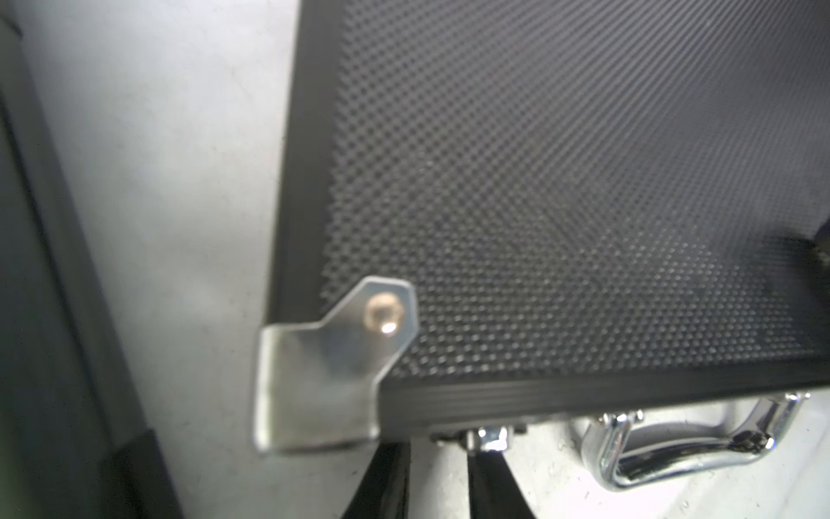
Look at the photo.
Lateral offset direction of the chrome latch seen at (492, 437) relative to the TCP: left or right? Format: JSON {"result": "right"}
